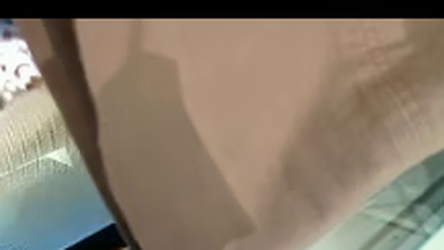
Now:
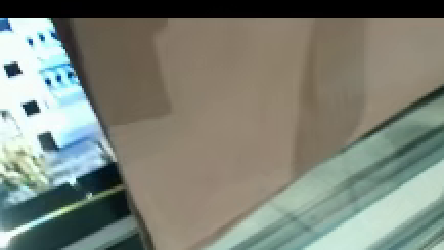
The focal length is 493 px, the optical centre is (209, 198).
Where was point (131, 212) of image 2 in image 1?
moved
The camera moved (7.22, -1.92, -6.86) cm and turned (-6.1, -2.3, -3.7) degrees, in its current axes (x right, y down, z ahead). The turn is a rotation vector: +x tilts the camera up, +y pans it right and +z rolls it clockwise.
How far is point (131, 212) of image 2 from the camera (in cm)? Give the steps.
Same point in image 1: it moved, so can't triangulate
Estimated depth ≈ 24.4 cm
